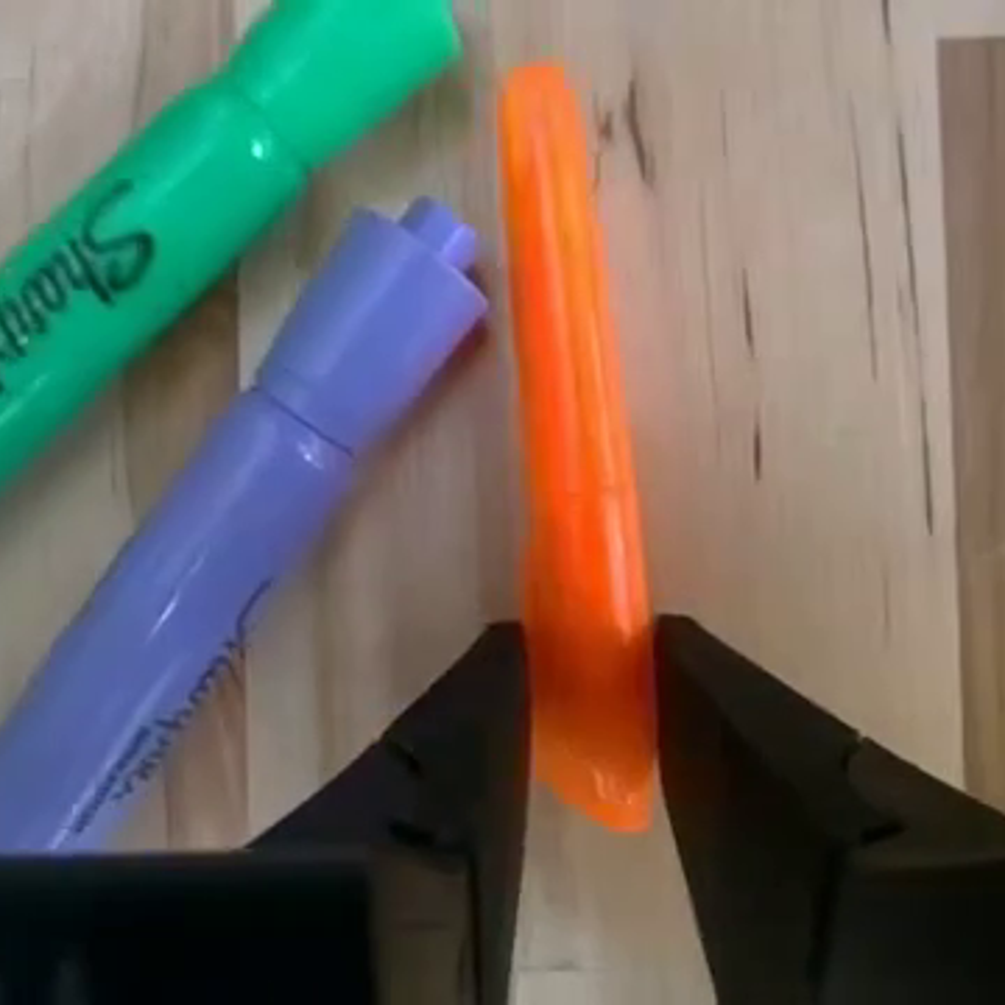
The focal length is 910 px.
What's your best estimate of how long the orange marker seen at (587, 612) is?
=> 8.8 centimetres.
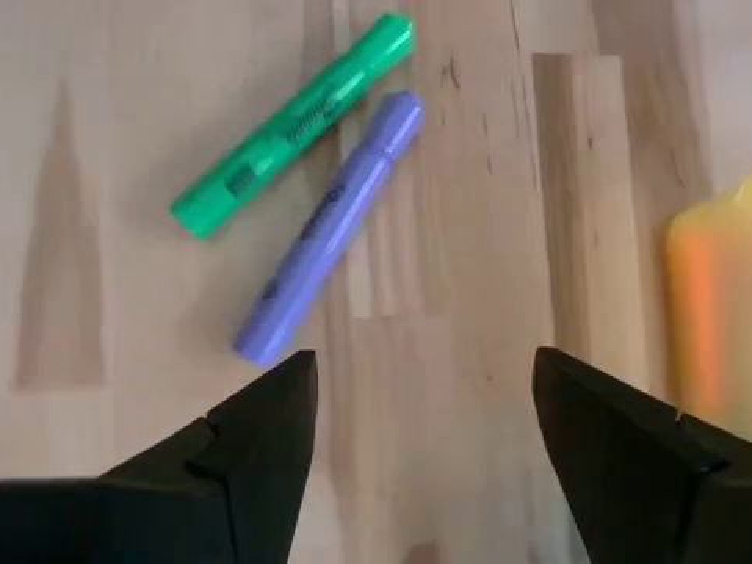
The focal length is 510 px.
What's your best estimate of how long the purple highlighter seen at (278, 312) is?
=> 12.0 centimetres.
